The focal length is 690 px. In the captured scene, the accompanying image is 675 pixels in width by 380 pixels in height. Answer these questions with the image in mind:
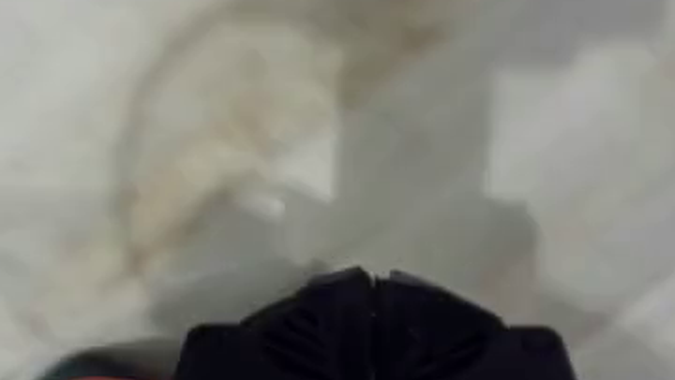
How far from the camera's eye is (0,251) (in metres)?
0.28

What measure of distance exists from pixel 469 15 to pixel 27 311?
0.698 feet

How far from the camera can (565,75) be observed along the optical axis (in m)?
0.27

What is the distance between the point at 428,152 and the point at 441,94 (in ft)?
0.08

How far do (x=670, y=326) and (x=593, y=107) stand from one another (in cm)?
9.6

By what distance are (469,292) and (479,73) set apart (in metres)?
0.09

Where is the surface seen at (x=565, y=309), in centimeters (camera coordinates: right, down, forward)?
(9.3, 4.9, 27.4)

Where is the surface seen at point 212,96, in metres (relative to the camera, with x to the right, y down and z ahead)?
(-0.049, -0.037, 0.276)

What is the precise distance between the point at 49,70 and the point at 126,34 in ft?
0.11

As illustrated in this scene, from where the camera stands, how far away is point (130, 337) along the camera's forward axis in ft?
0.92

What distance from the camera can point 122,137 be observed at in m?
0.28

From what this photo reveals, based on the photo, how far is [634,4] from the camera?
0.27 metres

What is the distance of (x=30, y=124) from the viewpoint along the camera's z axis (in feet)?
0.91

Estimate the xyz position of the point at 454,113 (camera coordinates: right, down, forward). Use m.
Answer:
(0.047, -0.030, 0.273)

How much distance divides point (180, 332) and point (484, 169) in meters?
0.14

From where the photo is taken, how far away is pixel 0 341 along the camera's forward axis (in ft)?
0.92

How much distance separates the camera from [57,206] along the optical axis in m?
0.28

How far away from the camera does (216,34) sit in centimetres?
27.5
